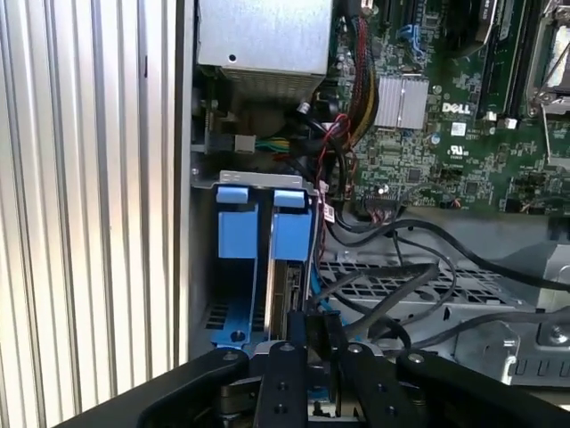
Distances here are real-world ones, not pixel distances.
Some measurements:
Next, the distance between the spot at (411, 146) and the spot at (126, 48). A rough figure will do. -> about 274 millimetres
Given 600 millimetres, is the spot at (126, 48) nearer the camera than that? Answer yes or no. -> yes
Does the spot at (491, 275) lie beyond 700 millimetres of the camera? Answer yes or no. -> no
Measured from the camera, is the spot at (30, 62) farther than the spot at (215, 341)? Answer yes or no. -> yes
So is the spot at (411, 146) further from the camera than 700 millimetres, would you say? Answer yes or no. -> no
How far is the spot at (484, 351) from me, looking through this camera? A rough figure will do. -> about 240 millimetres
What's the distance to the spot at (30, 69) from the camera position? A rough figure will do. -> about 310 millimetres
